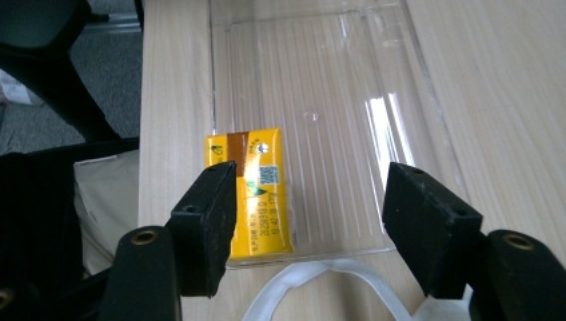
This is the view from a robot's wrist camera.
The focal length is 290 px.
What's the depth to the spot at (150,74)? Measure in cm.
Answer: The depth is 29.5 cm.
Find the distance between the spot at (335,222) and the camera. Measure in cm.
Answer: I'd estimate 24.5 cm.
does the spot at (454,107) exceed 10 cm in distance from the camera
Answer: Yes.
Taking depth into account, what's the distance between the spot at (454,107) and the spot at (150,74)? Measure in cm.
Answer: About 30.4 cm, straight-line.
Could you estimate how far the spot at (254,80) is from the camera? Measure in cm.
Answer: It's 29.1 cm away.
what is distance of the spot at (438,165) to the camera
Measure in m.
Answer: Approximately 0.259 m.
